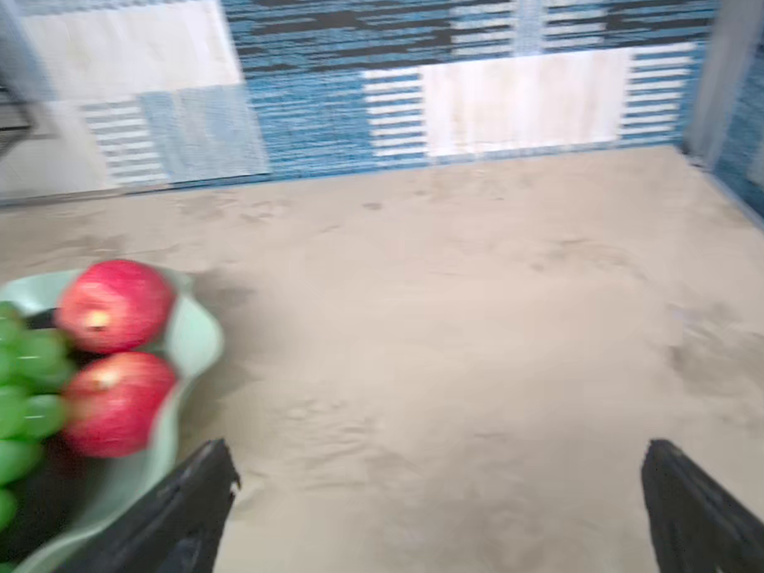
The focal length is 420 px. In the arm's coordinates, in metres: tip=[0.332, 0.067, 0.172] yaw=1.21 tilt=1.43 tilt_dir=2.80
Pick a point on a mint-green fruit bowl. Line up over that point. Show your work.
Mint-green fruit bowl: pixel (189, 345)
Spot straight below the gripper: below the image
Error right in the image ≈ -0.169 m
Error up in the image ≈ 0.137 m
Image right, in the arm's axes = (cos(yaw), sin(yaw)) = (cos(1.21), sin(1.21)) = (0.353, 0.936)
Image up, in the arm's axes = (-sin(yaw), cos(yaw)) = (-0.936, 0.353)
Move = error right · image right + error up · image up = -0.169 · (0.353, 0.936) + 0.137 · (-0.936, 0.353) = (-0.188, -0.110) m
New position = tip + move = (0.332, 0.067) + (-0.188, -0.110) = (0.144, -0.043) m
Distance to move = √((-0.188)² + (-0.110)²) = 0.218 m
Lined up before the move (within 0.02 m)? 0.218 ≥ 0.02, so no
